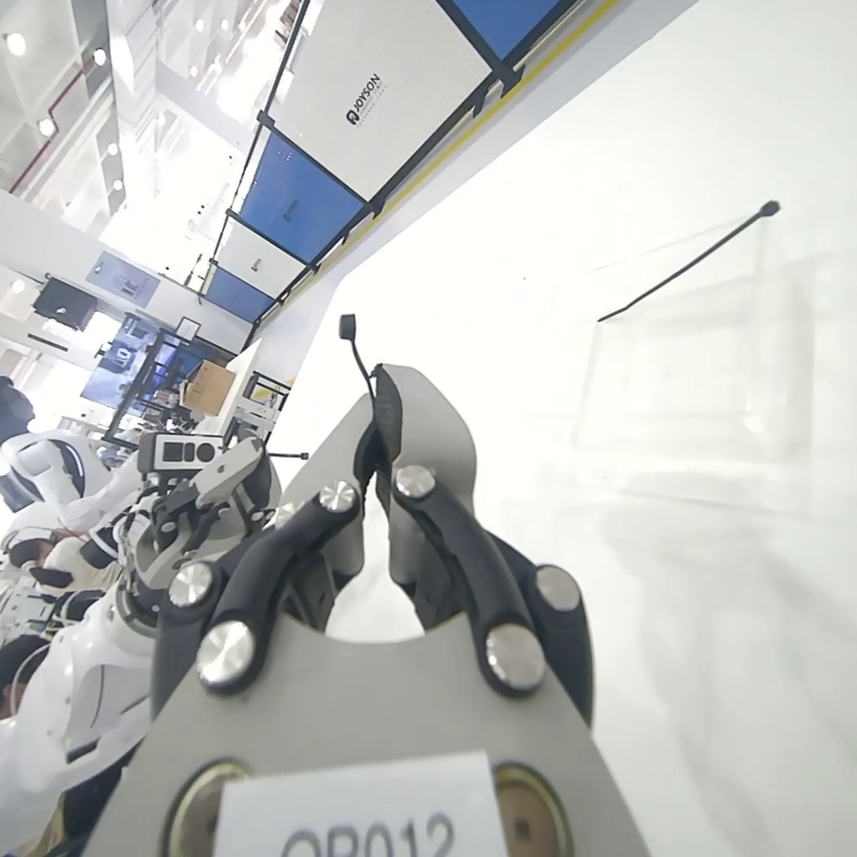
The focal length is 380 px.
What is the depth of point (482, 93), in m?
2.119
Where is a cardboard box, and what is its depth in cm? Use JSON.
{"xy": [206, 391], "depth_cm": 169.6}
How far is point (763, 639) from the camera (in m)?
0.130
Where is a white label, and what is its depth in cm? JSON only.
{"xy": [435, 806], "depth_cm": 4.2}
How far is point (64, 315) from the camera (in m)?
3.810
